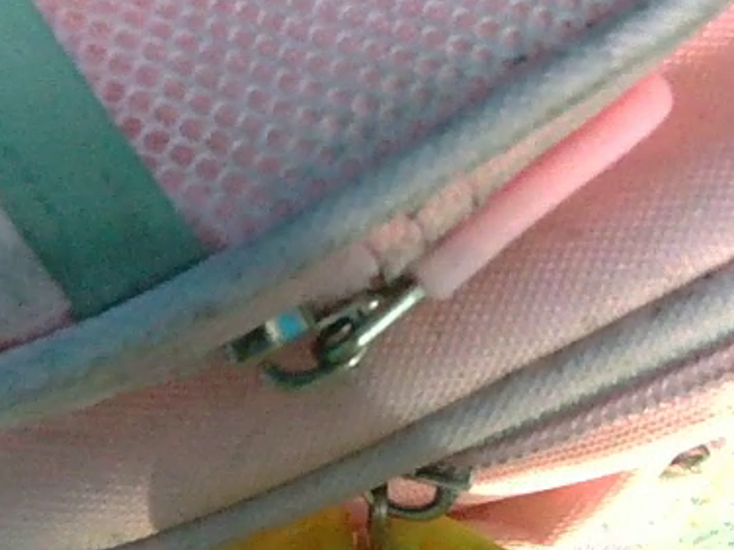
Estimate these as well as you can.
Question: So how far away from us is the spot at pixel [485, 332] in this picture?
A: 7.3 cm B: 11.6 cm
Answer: A: 7.3 cm

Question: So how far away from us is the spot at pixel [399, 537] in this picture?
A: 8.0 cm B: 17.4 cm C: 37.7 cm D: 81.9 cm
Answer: A: 8.0 cm

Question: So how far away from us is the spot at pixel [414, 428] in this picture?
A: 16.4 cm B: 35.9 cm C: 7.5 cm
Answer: C: 7.5 cm

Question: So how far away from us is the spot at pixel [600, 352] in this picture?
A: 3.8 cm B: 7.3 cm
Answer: B: 7.3 cm

